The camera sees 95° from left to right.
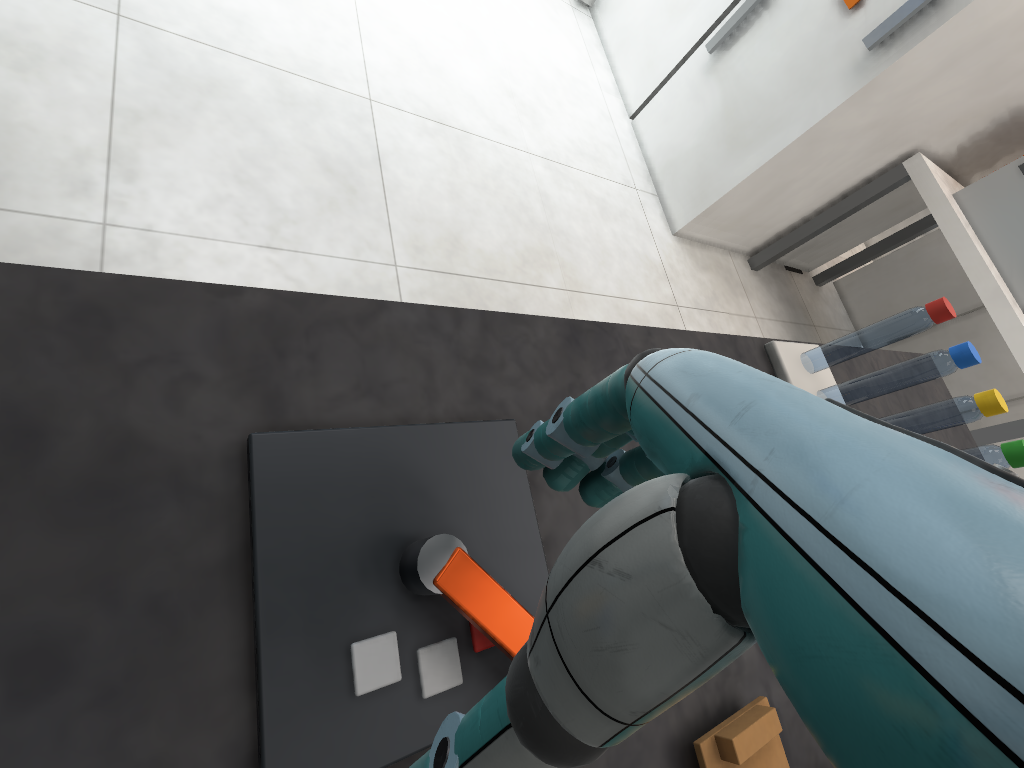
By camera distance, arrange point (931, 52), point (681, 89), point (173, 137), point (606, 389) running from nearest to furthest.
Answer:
point (606, 389)
point (173, 137)
point (931, 52)
point (681, 89)

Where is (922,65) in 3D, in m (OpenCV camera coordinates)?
(1.305, -1.012, 1.495)

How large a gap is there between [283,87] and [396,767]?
157.0 cm

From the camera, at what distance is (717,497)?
8.2 centimetres

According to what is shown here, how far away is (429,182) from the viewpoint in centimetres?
145.2

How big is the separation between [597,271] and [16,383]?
5.502 ft

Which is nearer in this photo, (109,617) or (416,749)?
(109,617)

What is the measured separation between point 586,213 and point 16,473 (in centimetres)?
186.0

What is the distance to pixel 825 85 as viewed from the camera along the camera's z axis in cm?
161.8

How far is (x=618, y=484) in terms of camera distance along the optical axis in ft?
0.746

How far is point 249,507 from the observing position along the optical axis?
227 millimetres

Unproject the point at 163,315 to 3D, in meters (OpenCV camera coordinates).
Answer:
(-0.179, -0.035, 0.241)

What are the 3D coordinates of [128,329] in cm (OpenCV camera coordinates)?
(-18.8, -2.7, 23.1)

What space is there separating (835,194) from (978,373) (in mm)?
1323

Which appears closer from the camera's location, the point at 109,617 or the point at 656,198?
the point at 109,617

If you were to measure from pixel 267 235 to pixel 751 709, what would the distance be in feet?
4.006

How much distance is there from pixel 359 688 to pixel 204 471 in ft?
0.410

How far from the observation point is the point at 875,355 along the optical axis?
0.765 meters

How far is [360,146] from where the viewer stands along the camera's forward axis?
135.9cm

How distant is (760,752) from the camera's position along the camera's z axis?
317 millimetres

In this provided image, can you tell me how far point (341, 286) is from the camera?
1.160 metres

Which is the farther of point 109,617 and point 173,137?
point 173,137

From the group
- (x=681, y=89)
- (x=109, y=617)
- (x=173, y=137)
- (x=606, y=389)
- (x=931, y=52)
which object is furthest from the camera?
(x=681, y=89)
